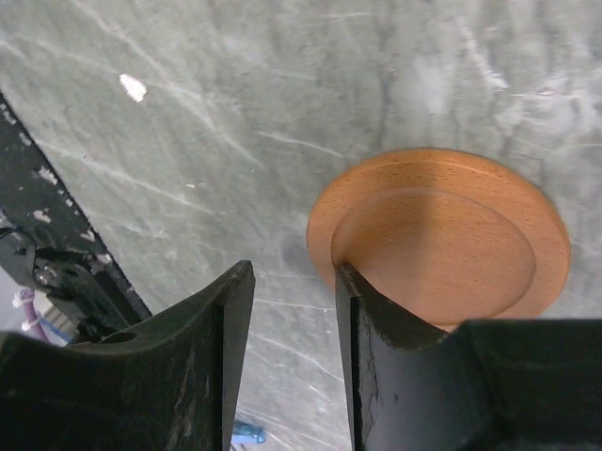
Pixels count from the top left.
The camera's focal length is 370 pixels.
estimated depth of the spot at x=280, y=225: 6.1 inches
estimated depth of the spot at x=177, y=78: 4.9 inches
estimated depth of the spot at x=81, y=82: 5.5 inches
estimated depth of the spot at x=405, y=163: 4.4 inches
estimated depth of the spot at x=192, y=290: 8.5 inches
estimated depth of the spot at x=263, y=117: 4.9 inches
